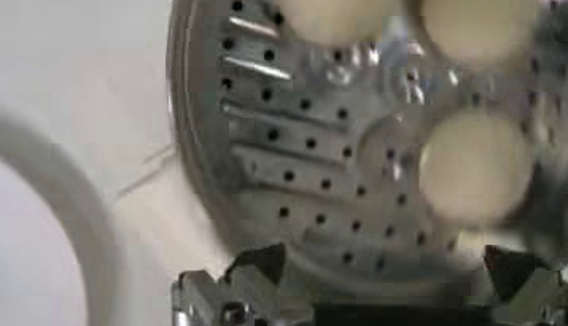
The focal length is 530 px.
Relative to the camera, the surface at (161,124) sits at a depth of 46.6 cm.
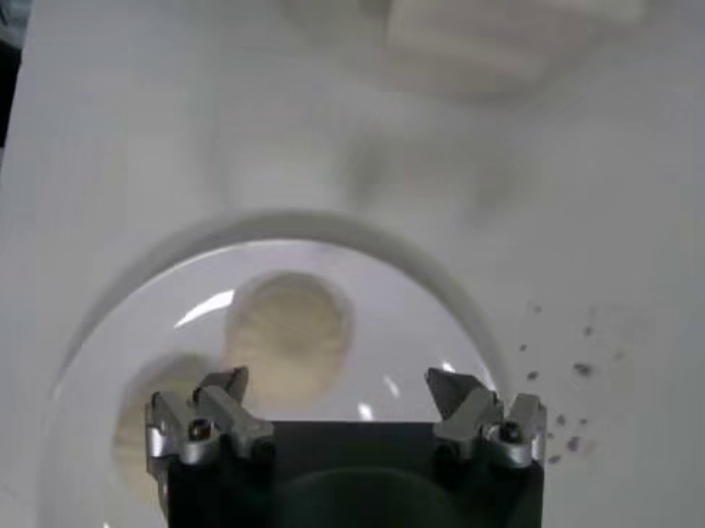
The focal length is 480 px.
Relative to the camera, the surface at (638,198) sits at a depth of 39.4 cm.
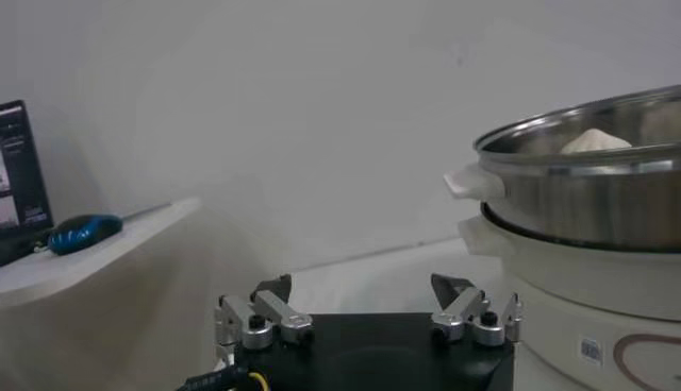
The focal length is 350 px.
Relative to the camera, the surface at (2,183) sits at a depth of 64.7 cm.
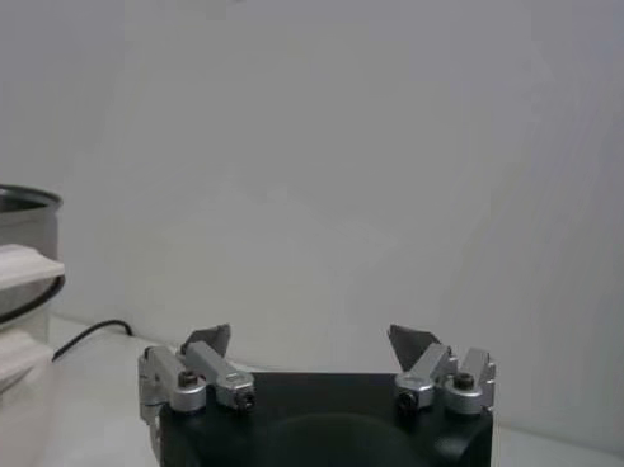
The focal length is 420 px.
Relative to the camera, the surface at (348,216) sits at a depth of 51.1 cm.
